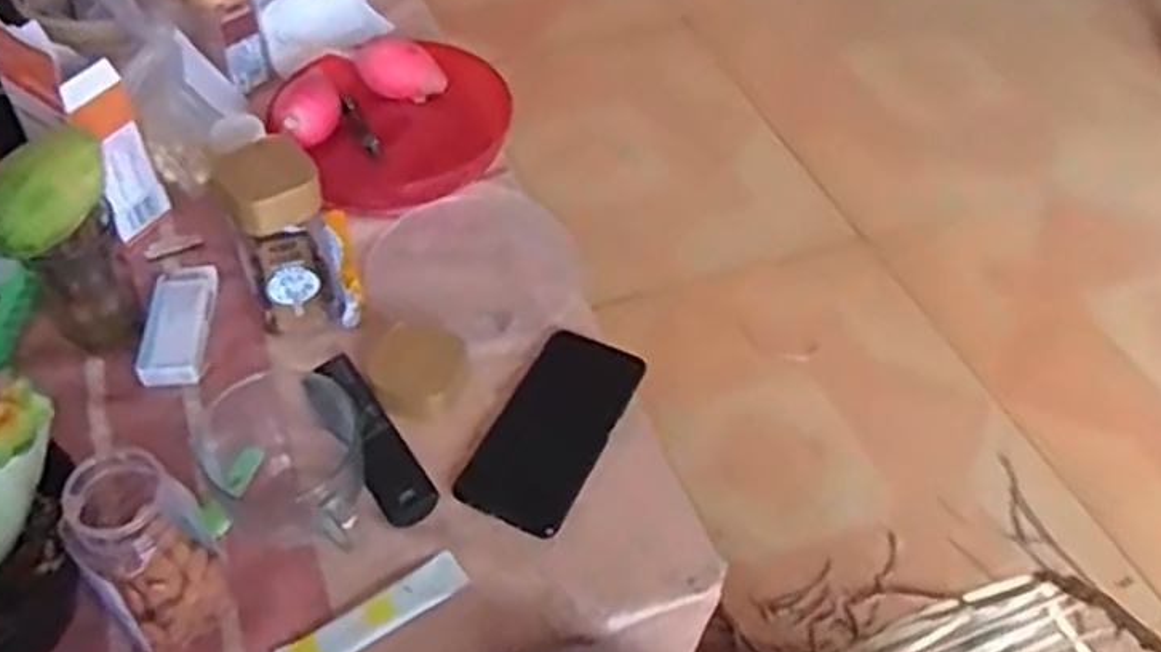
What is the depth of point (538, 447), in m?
0.700
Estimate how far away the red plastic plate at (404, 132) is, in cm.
91.3
